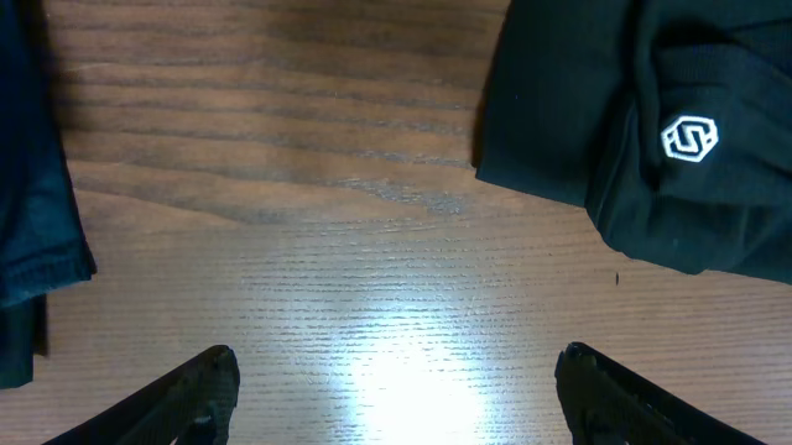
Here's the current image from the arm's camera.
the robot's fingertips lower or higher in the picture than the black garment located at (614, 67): lower
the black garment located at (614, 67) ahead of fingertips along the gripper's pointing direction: 11.5 centimetres
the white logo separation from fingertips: 13.9 centimetres
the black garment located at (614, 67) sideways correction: right by 9.4 centimetres
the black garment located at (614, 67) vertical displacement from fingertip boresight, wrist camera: up by 5.7 centimetres
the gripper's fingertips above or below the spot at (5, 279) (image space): below
